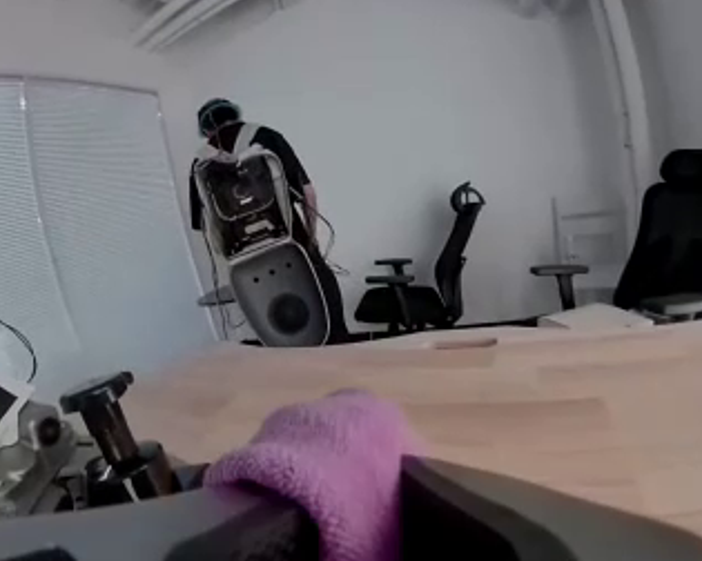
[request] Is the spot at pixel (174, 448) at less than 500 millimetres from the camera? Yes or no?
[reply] yes
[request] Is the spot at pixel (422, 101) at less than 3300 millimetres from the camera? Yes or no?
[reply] yes
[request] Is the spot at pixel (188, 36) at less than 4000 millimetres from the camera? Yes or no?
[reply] yes
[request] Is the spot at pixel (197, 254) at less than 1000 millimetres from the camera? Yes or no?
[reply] no
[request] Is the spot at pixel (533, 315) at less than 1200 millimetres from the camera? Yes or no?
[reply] no
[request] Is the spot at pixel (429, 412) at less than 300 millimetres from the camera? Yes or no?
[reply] no
